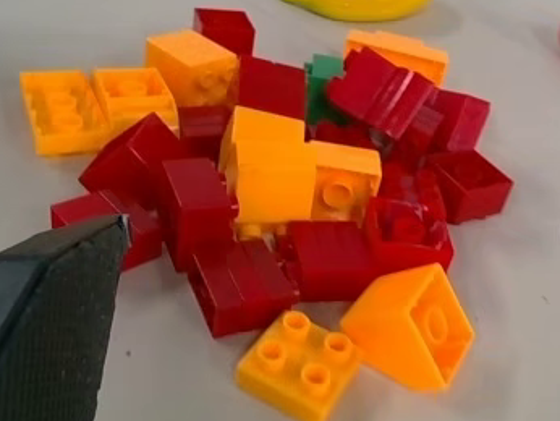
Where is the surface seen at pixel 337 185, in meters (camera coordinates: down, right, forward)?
(-0.010, 0.024, 0.265)

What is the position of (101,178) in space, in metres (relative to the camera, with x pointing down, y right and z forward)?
(-0.013, -0.071, 0.259)

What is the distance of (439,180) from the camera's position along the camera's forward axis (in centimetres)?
29.0

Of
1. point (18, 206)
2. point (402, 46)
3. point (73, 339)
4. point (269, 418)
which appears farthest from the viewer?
point (402, 46)

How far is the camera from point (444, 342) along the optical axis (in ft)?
0.730

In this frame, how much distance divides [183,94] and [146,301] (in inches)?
4.79

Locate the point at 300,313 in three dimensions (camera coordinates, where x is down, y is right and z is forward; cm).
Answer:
(3.5, 0.7, 21.9)

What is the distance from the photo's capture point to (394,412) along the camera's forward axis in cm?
21.3

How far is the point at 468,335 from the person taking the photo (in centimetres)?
22.1

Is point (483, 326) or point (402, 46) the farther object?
point (402, 46)

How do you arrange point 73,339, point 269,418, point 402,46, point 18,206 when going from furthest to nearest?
point 402,46 → point 18,206 → point 269,418 → point 73,339

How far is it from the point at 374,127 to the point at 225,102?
8.0 cm

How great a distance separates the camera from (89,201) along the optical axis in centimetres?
24.4

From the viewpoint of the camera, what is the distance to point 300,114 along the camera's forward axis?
279mm

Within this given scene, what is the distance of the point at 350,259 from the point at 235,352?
5.5 centimetres

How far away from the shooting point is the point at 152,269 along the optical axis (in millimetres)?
245

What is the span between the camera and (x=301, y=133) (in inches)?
10.53

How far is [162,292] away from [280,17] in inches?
11.89

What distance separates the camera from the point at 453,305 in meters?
0.218

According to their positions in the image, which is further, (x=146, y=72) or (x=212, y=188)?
(x=146, y=72)

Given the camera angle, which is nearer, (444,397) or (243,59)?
(444,397)

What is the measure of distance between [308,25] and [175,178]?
27.2 centimetres

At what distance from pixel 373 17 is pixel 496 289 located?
11.53 inches
